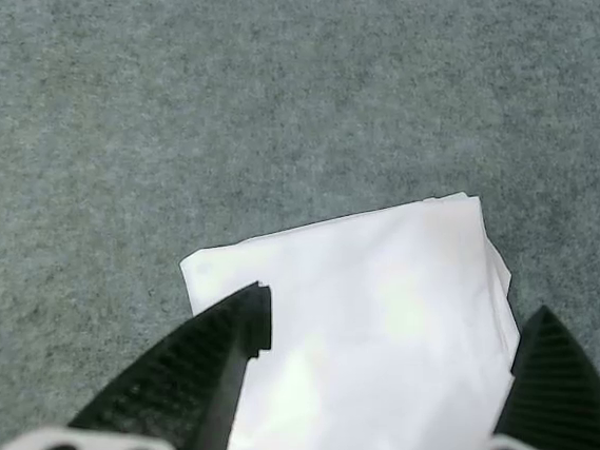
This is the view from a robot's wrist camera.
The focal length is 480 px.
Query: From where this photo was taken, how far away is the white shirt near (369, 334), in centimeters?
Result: ~25.8 centimeters.
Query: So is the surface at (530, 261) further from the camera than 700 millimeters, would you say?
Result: No.
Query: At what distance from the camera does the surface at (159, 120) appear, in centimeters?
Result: ~31.0 centimeters.
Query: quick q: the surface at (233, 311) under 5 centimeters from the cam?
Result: No.
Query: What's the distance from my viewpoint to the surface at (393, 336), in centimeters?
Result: ~25.4 centimeters.
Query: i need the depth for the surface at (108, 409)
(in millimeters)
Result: ~86 millimeters.
